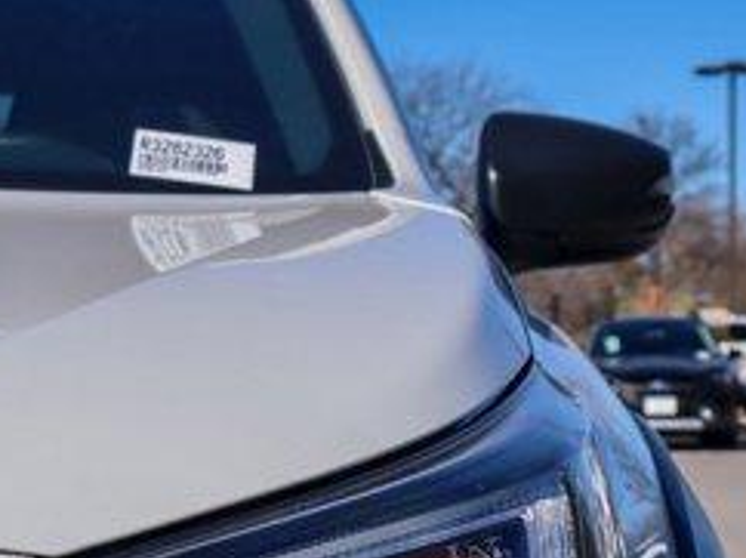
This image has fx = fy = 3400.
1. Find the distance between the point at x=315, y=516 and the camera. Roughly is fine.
3.6 m, roughly.
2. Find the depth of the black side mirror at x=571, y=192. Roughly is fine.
4.0 m or so.
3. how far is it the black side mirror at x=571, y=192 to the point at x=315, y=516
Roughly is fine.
0.6 m or so.
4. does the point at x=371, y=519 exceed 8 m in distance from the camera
no
